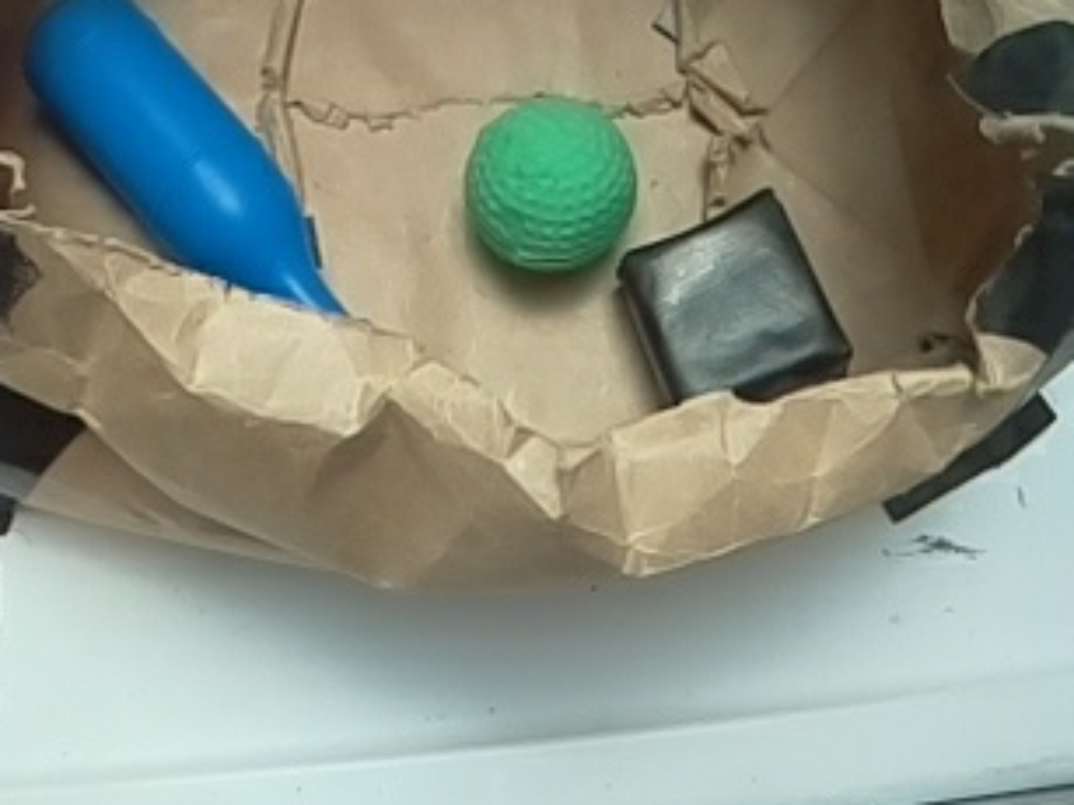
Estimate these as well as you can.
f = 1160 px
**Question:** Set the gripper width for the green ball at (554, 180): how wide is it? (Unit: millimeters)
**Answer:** approximately 40 millimeters

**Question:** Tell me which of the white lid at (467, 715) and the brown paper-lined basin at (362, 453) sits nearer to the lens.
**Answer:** the brown paper-lined basin

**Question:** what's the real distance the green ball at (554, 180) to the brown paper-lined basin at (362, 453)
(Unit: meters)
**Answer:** approximately 0.109 meters

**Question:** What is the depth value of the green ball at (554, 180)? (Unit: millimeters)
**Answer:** approximately 261 millimeters

